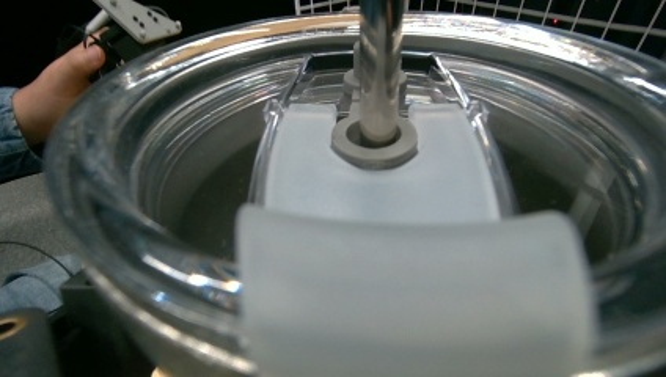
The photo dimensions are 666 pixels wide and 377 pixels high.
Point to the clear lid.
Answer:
(369, 195)

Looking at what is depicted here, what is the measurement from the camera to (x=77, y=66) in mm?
321

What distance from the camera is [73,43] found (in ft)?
1.14

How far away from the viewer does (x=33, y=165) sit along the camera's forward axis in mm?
361

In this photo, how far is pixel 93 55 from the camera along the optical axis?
0.32 metres

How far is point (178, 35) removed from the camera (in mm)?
361

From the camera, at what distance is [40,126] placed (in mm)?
340

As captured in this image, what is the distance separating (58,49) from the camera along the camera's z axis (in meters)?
0.36
